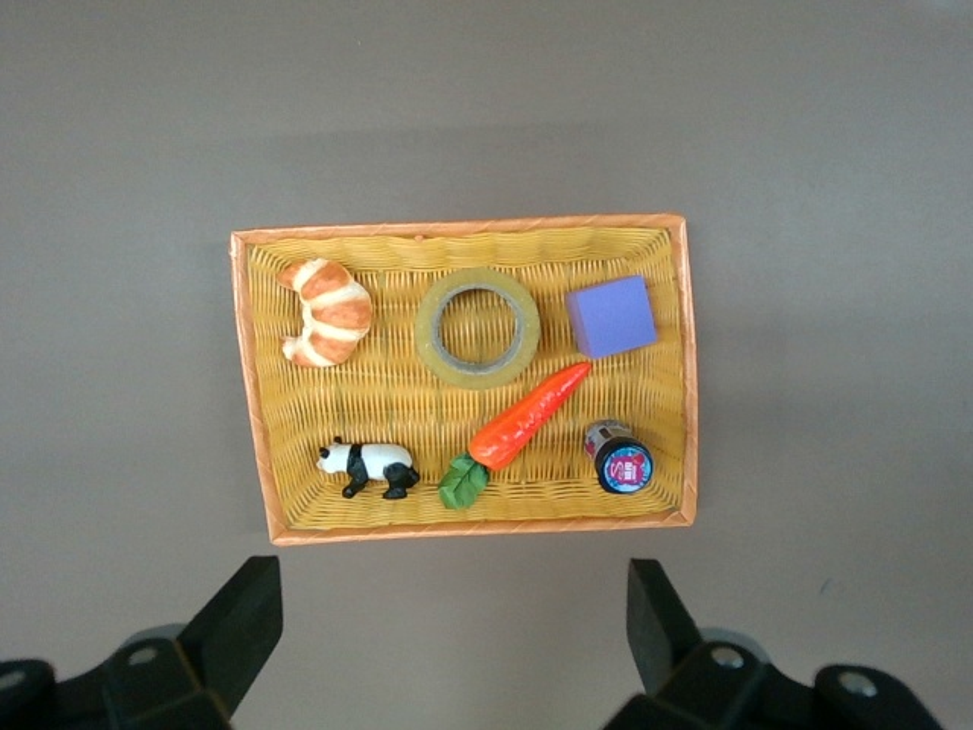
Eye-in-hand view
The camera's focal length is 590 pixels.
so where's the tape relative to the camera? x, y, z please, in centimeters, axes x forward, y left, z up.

(53.6, 1.5, -0.4)

